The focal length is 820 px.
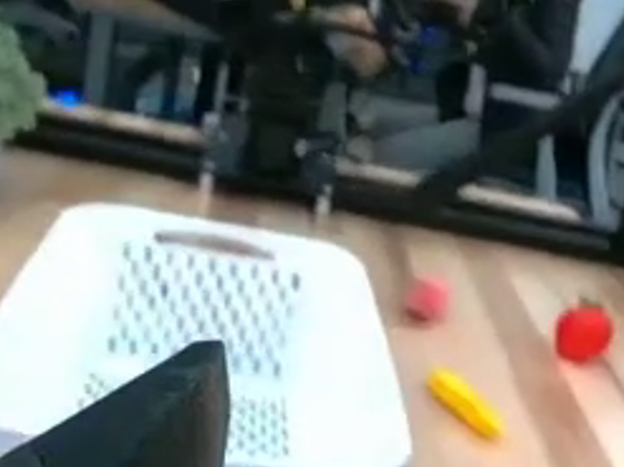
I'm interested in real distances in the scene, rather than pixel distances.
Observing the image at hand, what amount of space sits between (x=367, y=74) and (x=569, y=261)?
270 millimetres

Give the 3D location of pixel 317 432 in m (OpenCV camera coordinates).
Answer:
(0.003, 0.099, 0.409)

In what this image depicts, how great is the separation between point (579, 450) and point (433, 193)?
356mm

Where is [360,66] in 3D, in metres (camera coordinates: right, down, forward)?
(0.042, -0.141, 0.691)

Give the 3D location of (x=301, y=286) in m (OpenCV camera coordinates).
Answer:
(-0.005, 0.028, 0.435)

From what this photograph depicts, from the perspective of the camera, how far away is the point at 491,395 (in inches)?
19.74

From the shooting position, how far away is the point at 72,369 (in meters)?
0.416

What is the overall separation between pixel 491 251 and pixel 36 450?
706mm

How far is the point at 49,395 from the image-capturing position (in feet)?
1.258

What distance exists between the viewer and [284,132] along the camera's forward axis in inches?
29.35

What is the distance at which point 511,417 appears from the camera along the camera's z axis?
48.3cm

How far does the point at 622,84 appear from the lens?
728 mm

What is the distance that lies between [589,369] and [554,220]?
0.291 metres

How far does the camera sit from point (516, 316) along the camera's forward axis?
0.625 m

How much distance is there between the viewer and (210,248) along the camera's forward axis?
1.402ft

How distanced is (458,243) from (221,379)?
0.673m

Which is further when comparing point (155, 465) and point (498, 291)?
point (498, 291)

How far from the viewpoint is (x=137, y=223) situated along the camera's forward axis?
420 millimetres

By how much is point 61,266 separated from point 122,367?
0.074 metres
